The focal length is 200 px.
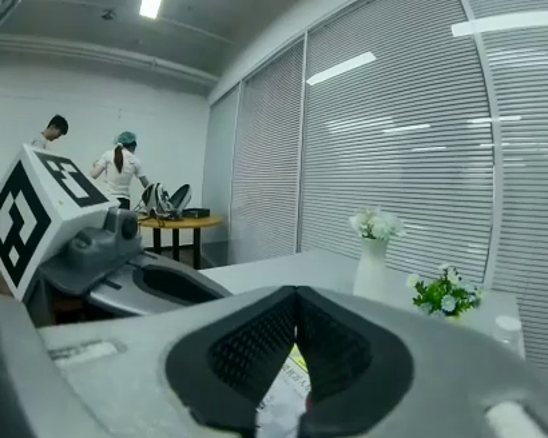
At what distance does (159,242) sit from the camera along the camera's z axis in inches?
83.30

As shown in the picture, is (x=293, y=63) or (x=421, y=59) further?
(x=293, y=63)

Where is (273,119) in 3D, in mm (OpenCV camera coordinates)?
(-20, -867, 1627)

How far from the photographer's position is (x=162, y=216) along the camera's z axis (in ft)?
6.030

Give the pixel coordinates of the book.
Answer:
(281,409)

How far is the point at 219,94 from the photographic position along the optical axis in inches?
104.55

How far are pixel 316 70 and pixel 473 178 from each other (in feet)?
4.078

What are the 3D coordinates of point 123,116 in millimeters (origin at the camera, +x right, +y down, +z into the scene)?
(-2393, -1475, 2544)

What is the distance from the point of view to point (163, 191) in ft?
6.197

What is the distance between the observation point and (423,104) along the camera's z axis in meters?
0.686

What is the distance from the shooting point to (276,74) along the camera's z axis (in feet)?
5.208

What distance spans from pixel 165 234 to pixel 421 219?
3334mm

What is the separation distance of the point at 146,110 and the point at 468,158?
3844 mm

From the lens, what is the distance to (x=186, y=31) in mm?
2272

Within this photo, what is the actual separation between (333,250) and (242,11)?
3.424 metres

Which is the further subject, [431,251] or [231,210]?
[231,210]

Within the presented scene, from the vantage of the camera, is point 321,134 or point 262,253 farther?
point 262,253

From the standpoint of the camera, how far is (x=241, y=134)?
6.940ft
